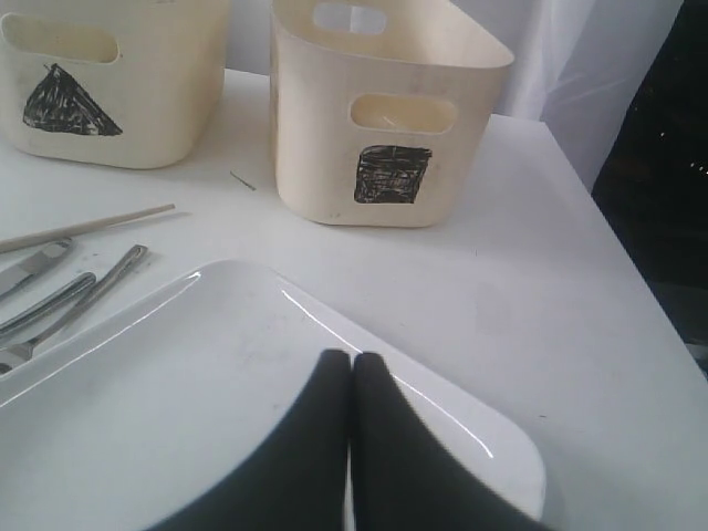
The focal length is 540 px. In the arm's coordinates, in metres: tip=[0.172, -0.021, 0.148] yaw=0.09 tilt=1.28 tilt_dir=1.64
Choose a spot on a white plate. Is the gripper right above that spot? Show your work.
White plate: at (126, 420)
Spot straight below the gripper: below the image
Offset right in the image: about -0.093 m
Offset up in the image: about 0.085 m
Image right, in the arm's axes = (cos(yaw), sin(yaw)) = (cos(0.09), sin(0.09)) = (0.996, 0.090)
Image up, in the arm's axes = (-sin(yaw), cos(yaw)) = (-0.090, 0.996)
Move = offset right * image right + offset up * image up = -0.093 * (0.996, 0.090) + 0.085 * (-0.090, 0.996) = (-0.100, 0.076) m
Goal = tip + move = (0.172, -0.021) + (-0.100, 0.076) = (0.072, 0.055) m
Length of the move = sqrt((-0.100)^2 + 0.076^2) = 0.126 m
Lined up (within 0.02 m)? 0.126 >= 0.02, so no
